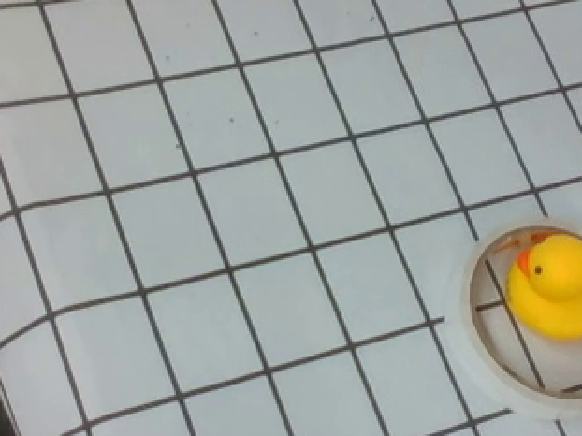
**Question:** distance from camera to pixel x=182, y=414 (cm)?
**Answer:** 44.7 cm

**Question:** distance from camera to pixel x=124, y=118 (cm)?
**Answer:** 49.6 cm

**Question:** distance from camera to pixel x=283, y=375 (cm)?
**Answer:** 46.4 cm

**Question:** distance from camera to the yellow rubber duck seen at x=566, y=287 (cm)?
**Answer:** 47.8 cm

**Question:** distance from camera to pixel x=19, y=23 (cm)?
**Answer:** 50.2 cm

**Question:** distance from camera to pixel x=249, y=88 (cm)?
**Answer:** 51.7 cm

